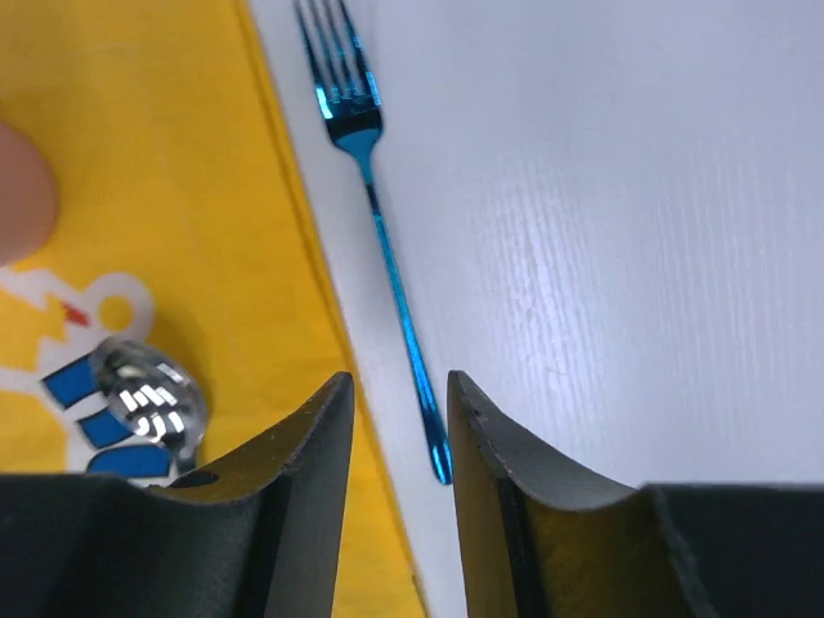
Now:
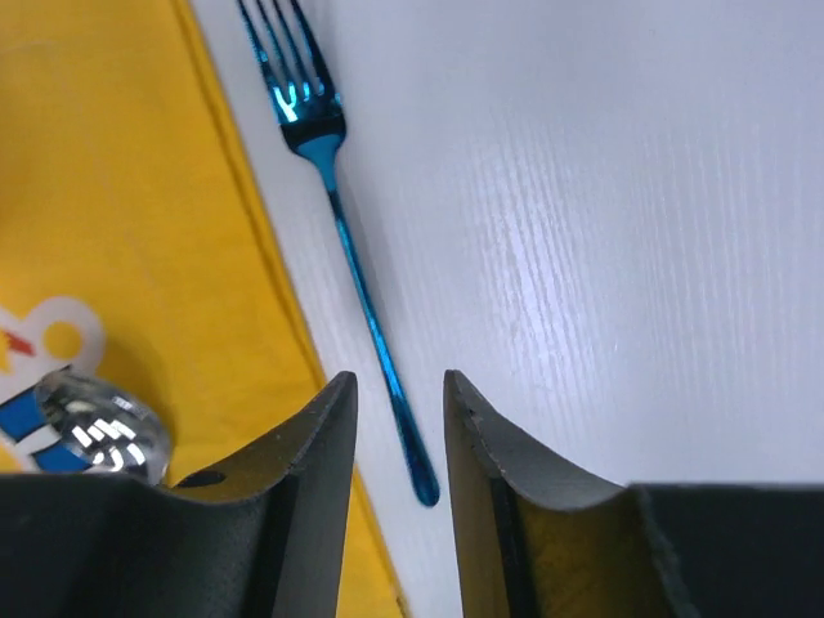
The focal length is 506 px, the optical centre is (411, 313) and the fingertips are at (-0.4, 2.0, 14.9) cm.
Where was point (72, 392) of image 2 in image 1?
[125, 356]
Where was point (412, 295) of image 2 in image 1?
[437, 280]
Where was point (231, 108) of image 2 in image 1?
[281, 105]
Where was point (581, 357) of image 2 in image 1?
[592, 342]
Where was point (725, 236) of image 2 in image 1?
[725, 233]
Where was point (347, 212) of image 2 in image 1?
[381, 202]
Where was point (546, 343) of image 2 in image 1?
[559, 328]
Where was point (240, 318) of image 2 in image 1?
[277, 298]
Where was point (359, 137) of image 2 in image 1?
[393, 132]
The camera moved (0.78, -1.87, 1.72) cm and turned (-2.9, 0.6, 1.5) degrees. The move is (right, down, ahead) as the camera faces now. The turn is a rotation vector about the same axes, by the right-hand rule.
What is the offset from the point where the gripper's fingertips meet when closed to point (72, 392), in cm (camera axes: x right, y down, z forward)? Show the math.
Match in image 1: (125, 356)
Lens distortion: small
Corrected for the turn = (125, 356) rotated by (2.9, -0.6, -1.5) degrees = (120, 338)
Disparity in y = 338 - 392 = -54 px
Pixels from centre = 338 - 313 = 25 px
Depth = (focal length × move down - pixels from centre × move ahead) / disparity = (506 × (-1.87) - 25 × 1.72) / (-54) = (-946.22 - 43) / (-54) = -989.22 / (-54) = 18.3 cm
Right of the camera = (x - centre x) × depth / focal length = (72 - 411) × 18.3 / 506 = -12.3 cm
Down from the camera = (y - centre y) × depth / focal length = (392 - 313) × 18.3 / 506 = 2.9 cm
From the fingertips = (right, down, depth) - fingertips = (-12.3, 2.9, 18.3) - (-0.4, 2.0, 14.9) = (-11.9, 0.9, 3.4) cm
Between the fingers? no
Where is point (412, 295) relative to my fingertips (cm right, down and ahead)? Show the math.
Match in image 1: (437, 280)
Lens distortion: small
Corrected for the turn = (437, 280) rotated by (2.9, -0.6, -1.5) degrees = (431, 254)
Disparity in y = 254 - 295 = -41 px
Pixels from centre = 254 - 313 = -59 px
Depth = (focal length × move down - pixels from centre × move ahead) / disparity = (506 × (-1.87) - (-59) × 1.72) / (-41) = (-946.22 - (-101.48)) / (-41) = -844.74 / (-41) = 20.6 cm
Right of the camera = (x - centre x) × depth / focal length = (412 - 411) × 20.6 / 506 = 0.0 cm
Down from the camera = (y - centre y) × depth / focal length = (295 - 313) × 20.6 / 506 = -0.7 cm
From the fingertips = (right, down, depth) - fingertips = (0.0, -0.7, 20.6) - (-0.4, 2.0, 14.9) = (0.4, -2.7, 5.7) cm
Between the fingers? no
